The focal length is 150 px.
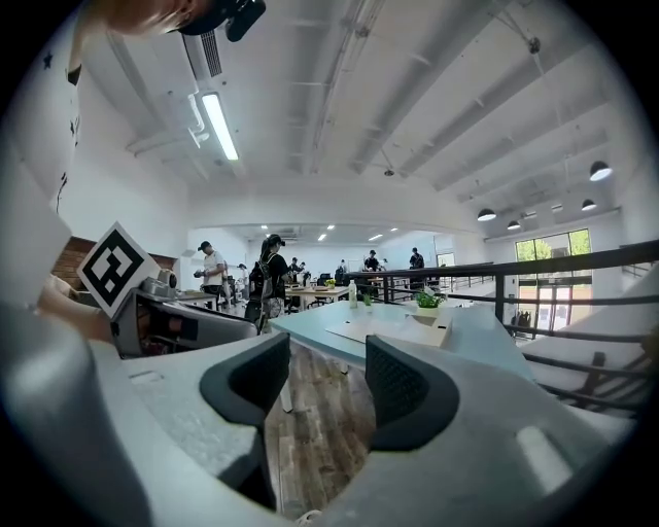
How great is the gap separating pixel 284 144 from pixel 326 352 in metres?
3.432

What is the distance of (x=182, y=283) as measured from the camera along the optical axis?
8.734 ft

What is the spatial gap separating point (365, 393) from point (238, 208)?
3.771m

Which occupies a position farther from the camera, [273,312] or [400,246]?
[400,246]

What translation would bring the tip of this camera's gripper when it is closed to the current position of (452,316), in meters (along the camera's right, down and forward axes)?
(0.709, 0.255, 0.609)

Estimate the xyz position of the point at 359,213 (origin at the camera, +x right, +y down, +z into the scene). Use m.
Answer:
(0.773, -1.178, 3.647)

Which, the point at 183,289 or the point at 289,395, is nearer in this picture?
the point at 289,395

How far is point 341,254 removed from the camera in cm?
564.1

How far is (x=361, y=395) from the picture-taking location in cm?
104.1

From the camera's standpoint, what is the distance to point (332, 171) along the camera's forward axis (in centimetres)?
355.7

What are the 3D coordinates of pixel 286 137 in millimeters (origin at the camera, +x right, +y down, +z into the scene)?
(-766, -2322, 2398)

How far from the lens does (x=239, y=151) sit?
2413 millimetres

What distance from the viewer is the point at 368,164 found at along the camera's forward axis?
8.623 feet

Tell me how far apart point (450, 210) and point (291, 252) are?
5.746 m

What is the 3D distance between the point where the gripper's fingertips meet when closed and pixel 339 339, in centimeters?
60.1

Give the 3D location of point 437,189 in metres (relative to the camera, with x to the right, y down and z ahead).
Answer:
(3.617, -2.396, 4.285)

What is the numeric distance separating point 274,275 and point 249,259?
14.277ft

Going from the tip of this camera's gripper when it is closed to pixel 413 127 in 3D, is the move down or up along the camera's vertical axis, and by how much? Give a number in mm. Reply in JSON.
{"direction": "up", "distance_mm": 2785}

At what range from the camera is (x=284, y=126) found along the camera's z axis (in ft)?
6.982

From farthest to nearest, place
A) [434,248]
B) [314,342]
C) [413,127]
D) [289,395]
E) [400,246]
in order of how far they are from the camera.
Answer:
[400,246]
[434,248]
[413,127]
[289,395]
[314,342]

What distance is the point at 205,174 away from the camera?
2.706m

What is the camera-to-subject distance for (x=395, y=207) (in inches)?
154.78

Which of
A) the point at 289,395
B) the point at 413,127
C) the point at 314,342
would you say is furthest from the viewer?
the point at 413,127

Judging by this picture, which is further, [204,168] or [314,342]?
[204,168]

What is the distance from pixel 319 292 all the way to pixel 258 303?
3.017 feet

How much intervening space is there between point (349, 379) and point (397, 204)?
165.34 inches

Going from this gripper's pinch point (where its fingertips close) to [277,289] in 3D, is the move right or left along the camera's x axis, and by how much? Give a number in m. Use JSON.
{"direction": "left", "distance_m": 0.587}
